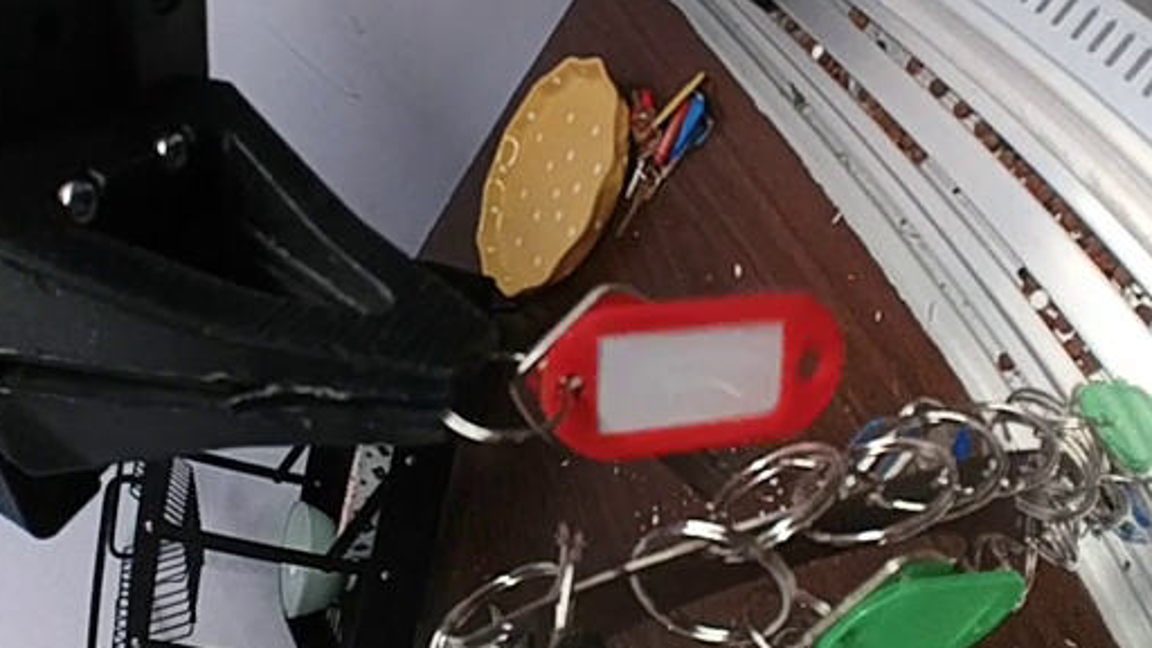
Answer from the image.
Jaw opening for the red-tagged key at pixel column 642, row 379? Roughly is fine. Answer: 2 cm
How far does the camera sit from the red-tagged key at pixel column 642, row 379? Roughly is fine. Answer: 10 cm
